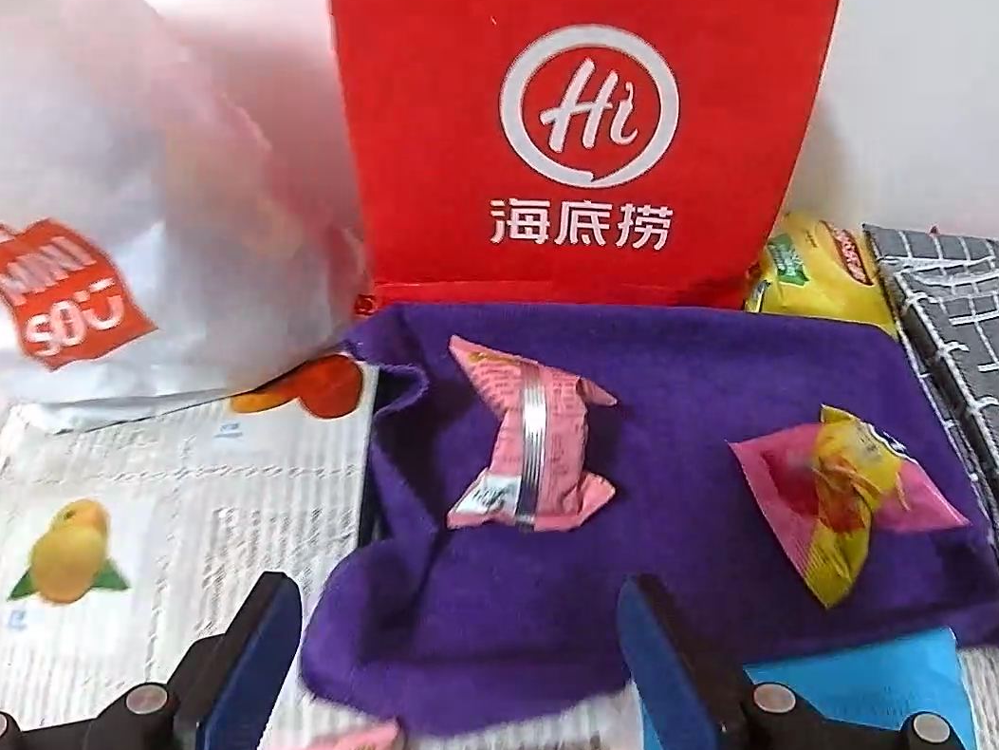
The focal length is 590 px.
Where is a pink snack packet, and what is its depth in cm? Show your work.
Position in the image: (566, 495)
Endpoints: (529, 526), (533, 362)
Apparent size = sqrt((533 - 529)^2 + (526 - 362)^2) = 164 px
Physical size ≈ 7.3 cm
Depth = focal length * physical size / apparent size = 590 * 7.3 / 164 = 26.3 cm
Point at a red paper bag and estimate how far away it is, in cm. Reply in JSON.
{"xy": [582, 66], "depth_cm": 21.7}
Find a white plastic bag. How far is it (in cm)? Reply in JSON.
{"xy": [71, 203], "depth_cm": 19.4}
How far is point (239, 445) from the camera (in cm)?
31.1
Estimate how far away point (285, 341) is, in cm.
31.7
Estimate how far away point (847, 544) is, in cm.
22.1
